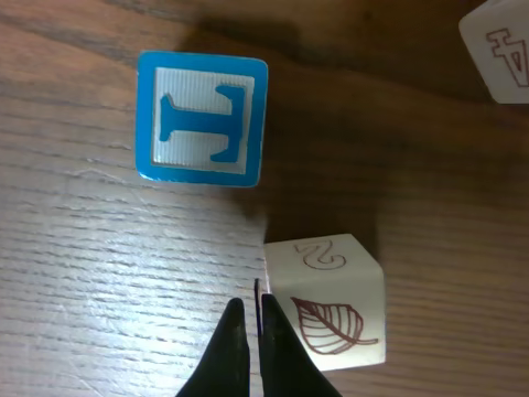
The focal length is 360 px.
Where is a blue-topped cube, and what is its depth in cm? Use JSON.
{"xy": [203, 92], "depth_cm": 8.3}
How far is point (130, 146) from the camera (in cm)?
11.5
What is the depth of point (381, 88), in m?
0.11
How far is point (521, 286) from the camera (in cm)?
13.1
